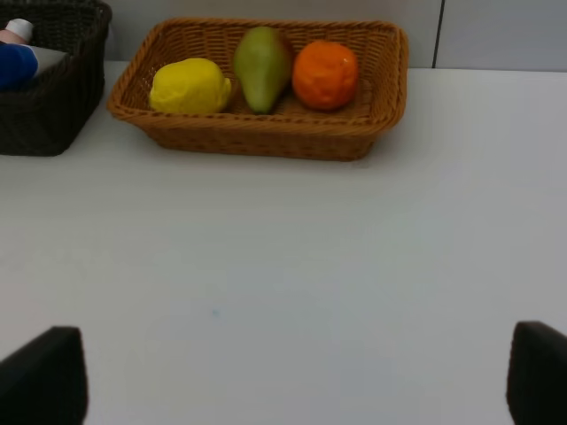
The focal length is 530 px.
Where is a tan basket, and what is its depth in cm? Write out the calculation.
Position in the image: (265, 138)
Edges: (114, 86), (406, 92)
Apparent size = sqrt((406 - 114)^2 + (92 - 86)^2) = 292 px
Actual size ≈ 30.0 cm
Distance from the camera = focal length * actual size / apparent size = 530 * 30.0 / 292 = 54.5 cm
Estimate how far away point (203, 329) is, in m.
0.436
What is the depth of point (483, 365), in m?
0.396
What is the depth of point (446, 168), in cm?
54.3
